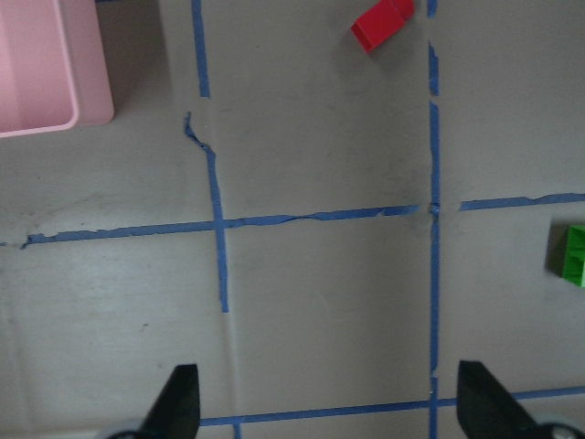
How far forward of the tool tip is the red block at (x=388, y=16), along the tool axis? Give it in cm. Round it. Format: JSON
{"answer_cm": 27}
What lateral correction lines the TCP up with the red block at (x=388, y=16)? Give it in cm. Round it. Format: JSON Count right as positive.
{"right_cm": 8}
